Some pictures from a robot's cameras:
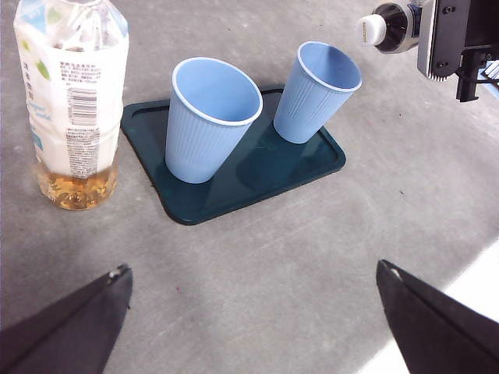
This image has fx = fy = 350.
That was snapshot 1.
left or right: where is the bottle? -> left
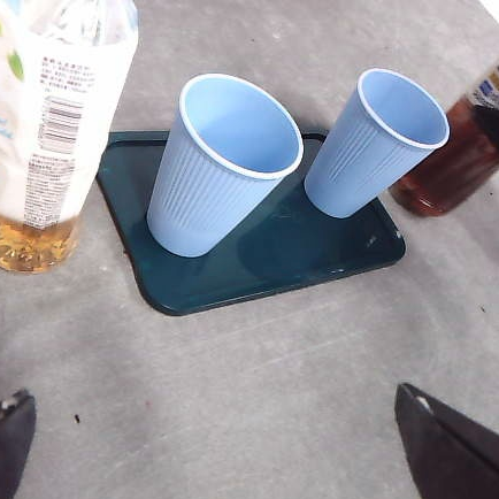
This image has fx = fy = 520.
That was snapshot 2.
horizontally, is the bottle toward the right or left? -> left
